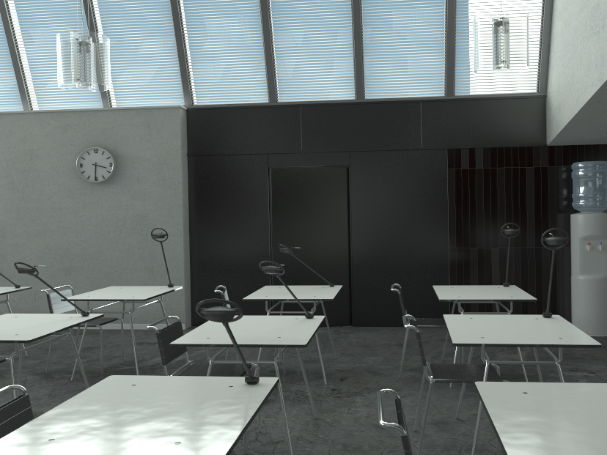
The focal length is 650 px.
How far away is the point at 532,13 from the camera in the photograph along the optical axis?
266 inches

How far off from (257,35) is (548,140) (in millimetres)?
3368

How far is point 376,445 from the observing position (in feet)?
12.0

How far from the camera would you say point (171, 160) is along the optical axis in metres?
7.37

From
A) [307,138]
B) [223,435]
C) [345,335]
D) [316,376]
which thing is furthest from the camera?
[307,138]

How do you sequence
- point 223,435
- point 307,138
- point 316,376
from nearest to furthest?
point 223,435
point 316,376
point 307,138

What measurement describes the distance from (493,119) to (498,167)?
534mm

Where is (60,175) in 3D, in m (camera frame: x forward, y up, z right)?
(7.55, 0.60, -2.80)

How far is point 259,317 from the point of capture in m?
4.08

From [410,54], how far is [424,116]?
27.0 inches

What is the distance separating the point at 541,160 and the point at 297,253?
2.85 metres

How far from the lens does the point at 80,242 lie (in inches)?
297

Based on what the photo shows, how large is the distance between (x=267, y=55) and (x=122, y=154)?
78.7 inches

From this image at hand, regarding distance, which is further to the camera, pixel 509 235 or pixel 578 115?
pixel 509 235

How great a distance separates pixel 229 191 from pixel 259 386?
5.17 metres

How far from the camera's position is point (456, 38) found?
691 centimetres

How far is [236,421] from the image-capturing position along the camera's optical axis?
2.06 meters

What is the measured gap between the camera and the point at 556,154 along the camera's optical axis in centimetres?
696

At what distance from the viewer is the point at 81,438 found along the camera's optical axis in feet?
6.39

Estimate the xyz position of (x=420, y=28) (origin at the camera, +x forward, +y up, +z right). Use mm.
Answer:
(6956, 2144, 1262)

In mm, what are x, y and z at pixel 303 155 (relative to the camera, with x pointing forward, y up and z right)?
(7373, 816, -3)

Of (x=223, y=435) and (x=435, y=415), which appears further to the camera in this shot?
(x=435, y=415)
